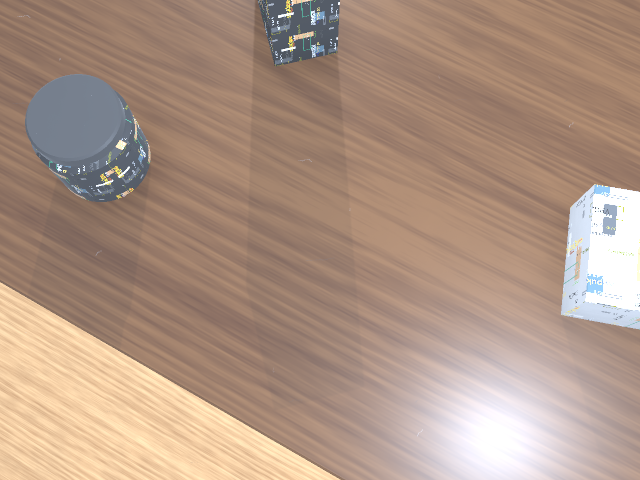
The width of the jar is 0.117 m.
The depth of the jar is 0.561 m.
